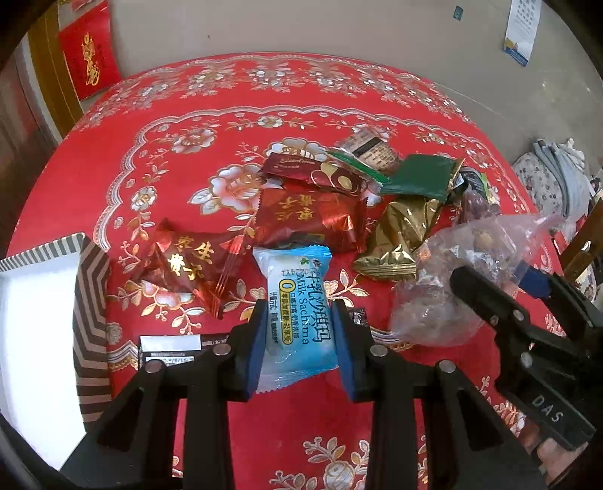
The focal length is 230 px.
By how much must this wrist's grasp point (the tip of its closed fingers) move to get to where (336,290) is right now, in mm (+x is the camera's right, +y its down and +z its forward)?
(25, -8, 17)

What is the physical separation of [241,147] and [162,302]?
15.3 cm

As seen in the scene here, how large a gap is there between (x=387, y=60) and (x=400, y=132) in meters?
0.381

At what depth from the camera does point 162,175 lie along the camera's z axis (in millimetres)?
176

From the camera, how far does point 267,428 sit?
0.102m

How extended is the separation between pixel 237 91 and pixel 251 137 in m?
0.125

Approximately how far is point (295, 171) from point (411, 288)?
4.84 inches

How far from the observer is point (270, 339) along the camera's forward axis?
0.335 ft

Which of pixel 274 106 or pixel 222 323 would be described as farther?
pixel 274 106

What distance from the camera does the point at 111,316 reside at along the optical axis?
11.6cm

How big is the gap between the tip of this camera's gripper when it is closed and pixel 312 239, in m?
0.044

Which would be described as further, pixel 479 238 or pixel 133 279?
pixel 133 279

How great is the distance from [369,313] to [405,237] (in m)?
0.055

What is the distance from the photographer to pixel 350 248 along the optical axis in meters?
0.149

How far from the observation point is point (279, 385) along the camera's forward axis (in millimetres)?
102

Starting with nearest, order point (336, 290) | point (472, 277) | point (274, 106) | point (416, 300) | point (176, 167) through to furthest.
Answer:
1. point (472, 277)
2. point (416, 300)
3. point (336, 290)
4. point (176, 167)
5. point (274, 106)

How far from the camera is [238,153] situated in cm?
19.6

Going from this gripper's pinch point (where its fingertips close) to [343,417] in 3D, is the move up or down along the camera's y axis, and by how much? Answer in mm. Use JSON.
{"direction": "down", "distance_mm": 65}

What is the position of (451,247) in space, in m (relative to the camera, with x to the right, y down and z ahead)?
(0.091, -0.001, 0.116)

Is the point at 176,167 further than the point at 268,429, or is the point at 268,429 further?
the point at 176,167

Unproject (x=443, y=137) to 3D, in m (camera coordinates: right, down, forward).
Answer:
(0.218, -0.168, 0.271)

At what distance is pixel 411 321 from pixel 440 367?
5.6 cm

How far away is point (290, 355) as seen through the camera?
0.099 metres

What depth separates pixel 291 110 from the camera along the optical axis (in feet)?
0.798

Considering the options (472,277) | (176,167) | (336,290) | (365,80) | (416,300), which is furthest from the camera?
(365,80)

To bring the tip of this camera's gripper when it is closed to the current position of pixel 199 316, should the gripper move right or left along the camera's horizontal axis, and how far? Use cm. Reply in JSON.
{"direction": "left", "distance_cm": 6.1}

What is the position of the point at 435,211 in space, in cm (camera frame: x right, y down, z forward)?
(11.2, -3.1, 16.4)
